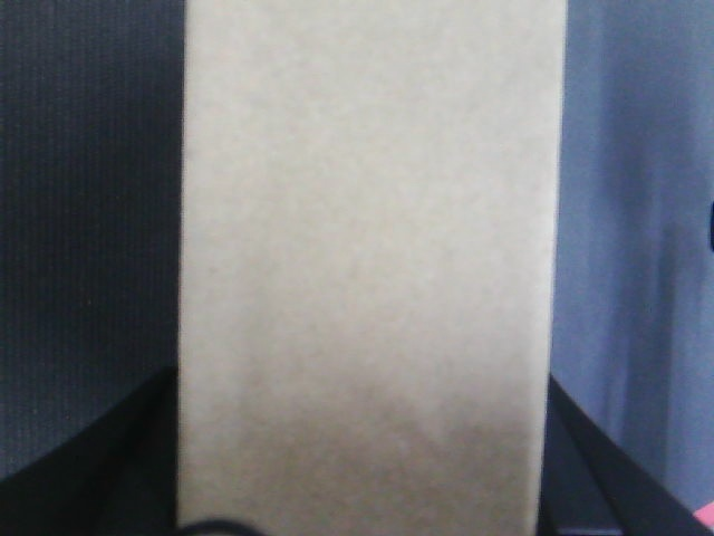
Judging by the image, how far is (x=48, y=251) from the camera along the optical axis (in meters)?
0.135

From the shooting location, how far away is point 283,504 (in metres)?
0.070

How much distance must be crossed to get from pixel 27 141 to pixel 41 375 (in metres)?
0.057

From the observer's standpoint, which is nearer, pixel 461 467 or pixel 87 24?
pixel 461 467

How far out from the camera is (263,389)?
7.0 centimetres

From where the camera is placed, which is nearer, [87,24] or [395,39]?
[395,39]

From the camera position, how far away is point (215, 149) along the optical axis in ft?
0.231

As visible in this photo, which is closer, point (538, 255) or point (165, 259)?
point (538, 255)

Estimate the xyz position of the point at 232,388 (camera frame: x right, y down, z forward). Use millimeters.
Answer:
(-14, 18, 70)

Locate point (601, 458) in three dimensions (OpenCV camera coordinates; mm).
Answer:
(34, 28, 74)

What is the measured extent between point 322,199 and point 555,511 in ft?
0.159

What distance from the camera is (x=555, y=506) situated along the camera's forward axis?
0.069 meters

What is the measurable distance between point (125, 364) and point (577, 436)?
11.5cm

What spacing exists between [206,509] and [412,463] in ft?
0.088

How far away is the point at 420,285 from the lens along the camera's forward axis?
72mm

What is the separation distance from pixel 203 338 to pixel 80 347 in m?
0.087

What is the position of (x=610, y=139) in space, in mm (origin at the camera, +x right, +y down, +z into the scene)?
(191, -76, 400)

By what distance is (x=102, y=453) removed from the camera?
7.2cm

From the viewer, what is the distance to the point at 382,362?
7.1 centimetres

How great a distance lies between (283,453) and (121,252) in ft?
0.305

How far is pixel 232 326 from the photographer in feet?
0.231
